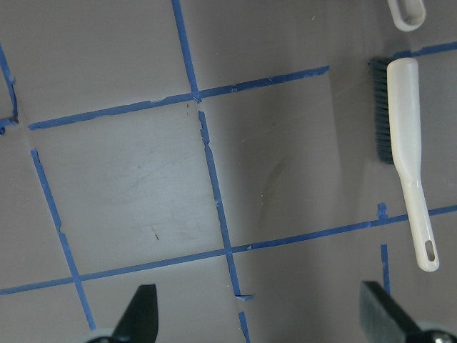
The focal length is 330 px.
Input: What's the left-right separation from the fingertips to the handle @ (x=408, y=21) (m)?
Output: Right: 0.221 meters.
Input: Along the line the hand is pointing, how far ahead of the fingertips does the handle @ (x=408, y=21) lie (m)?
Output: About 0.294 meters.
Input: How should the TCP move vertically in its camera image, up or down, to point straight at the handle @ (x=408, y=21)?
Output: Up.
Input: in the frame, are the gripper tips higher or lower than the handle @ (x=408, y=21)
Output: Lower.
